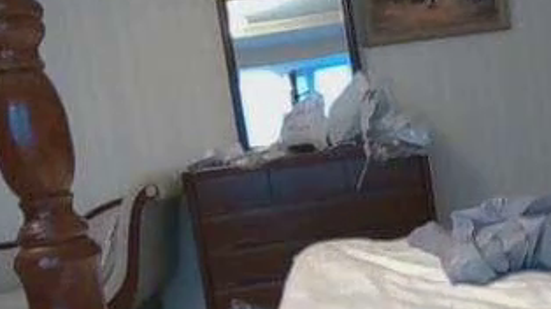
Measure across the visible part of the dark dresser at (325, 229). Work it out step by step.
Real size ≈ 113.3 cm
Edge pixels: (199, 253), (434, 210)
Size in pixels = sqrt((434 - 199)^2 + (253 - 210)^2) = 239 px
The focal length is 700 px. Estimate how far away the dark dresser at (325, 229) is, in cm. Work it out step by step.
Distance = focal length * real size / size in pixels = 700 * 113.3 / 239 = 331.8 cm
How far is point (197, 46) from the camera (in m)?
3.72
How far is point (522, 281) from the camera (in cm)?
118.6
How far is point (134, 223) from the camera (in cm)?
301.6
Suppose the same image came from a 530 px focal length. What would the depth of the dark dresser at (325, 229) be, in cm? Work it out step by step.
Distance = focal length * real size / size in pixels = 530 * 113.3 / 239 = 251.3 cm
